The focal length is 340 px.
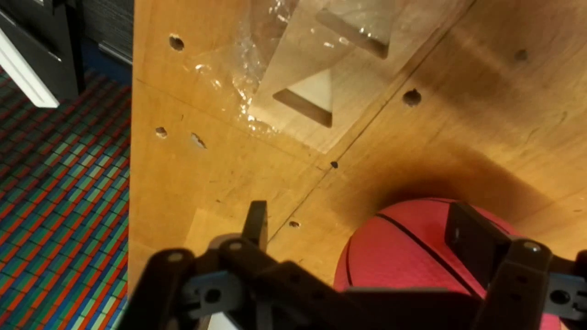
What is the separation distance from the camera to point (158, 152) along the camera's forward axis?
268mm

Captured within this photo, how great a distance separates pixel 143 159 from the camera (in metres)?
0.279

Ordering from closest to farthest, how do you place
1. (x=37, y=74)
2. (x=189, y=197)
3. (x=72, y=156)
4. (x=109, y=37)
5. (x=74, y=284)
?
(x=189, y=197) < (x=37, y=74) < (x=74, y=284) < (x=72, y=156) < (x=109, y=37)

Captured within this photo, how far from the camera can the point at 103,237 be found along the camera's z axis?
935 millimetres

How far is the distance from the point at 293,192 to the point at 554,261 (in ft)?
0.563

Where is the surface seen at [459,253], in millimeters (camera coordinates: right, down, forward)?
(72, 38, 148)

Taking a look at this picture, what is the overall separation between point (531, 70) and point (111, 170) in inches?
44.13

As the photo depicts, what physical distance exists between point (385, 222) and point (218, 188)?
147 mm

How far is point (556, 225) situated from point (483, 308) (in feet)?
0.601

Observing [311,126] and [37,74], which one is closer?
[311,126]

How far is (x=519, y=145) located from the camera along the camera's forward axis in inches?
7.07

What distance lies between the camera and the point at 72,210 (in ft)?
3.087

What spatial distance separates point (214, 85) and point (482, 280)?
16.7 centimetres

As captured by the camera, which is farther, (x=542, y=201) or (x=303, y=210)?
(x=303, y=210)

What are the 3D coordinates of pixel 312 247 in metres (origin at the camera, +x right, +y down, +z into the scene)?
(0.016, 0.076, 0.316)

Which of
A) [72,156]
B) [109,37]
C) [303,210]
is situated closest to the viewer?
[303,210]

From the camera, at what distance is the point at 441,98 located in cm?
17.1

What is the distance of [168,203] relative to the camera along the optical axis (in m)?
0.324

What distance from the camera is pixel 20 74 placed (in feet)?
1.363

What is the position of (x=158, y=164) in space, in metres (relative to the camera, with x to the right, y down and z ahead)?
(-0.114, -0.002, 0.280)

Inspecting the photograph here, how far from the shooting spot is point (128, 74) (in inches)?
50.86

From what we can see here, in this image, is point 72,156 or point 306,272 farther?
point 72,156

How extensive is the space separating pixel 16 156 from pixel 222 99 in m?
1.062
